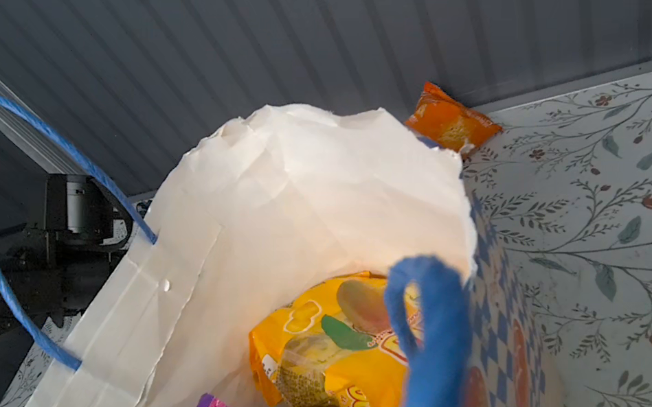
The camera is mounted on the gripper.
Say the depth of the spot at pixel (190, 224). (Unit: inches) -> 11.2 in
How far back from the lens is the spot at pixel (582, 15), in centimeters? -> 53.6 cm
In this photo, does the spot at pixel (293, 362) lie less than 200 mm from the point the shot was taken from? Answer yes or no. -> no
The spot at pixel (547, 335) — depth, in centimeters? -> 39.0 cm
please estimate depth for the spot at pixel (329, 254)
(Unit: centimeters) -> 34.1 cm
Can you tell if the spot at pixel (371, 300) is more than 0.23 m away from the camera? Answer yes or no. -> yes
